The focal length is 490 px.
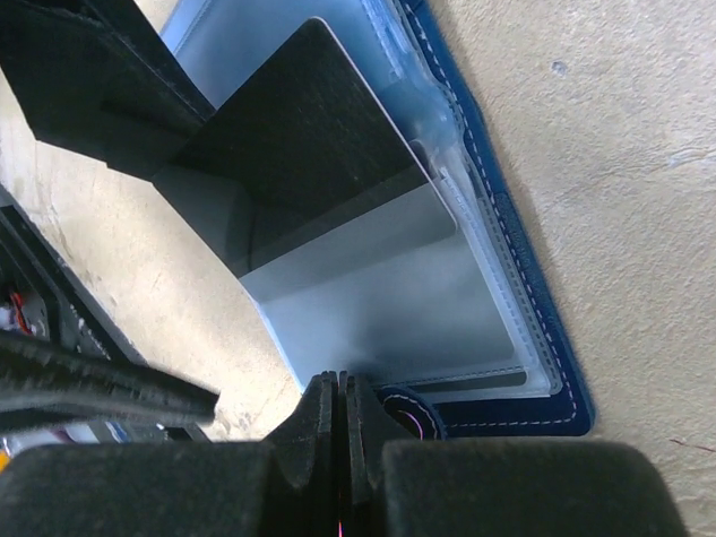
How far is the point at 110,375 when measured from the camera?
0.10 meters

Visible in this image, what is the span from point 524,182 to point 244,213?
0.260 ft

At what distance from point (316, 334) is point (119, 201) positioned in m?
0.16

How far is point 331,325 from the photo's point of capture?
14.9 centimetres

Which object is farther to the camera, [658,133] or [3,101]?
[3,101]

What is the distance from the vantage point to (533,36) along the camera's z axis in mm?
98

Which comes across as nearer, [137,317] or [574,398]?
[574,398]

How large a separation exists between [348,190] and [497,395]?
6.2 cm

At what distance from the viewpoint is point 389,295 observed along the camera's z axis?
13.1cm

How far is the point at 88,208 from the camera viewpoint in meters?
0.29

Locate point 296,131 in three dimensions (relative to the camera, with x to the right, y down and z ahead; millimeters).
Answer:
(-15, -34, 121)

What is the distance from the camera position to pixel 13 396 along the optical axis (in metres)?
0.09

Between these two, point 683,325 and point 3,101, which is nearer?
point 683,325

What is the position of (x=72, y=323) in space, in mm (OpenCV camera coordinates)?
(-216, 42, 365)

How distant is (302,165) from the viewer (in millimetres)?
126

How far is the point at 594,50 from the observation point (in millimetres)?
91

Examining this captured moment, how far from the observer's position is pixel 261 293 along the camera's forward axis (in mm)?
164

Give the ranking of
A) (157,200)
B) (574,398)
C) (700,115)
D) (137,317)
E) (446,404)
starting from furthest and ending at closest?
(137,317) > (157,200) > (446,404) > (574,398) > (700,115)

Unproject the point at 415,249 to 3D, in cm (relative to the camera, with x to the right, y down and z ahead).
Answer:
(1.4, -0.5, 12.1)

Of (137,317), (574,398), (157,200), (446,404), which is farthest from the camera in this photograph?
(137,317)

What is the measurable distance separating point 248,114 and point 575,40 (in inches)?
2.95

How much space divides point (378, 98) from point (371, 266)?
42 millimetres

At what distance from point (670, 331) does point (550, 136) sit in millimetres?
45
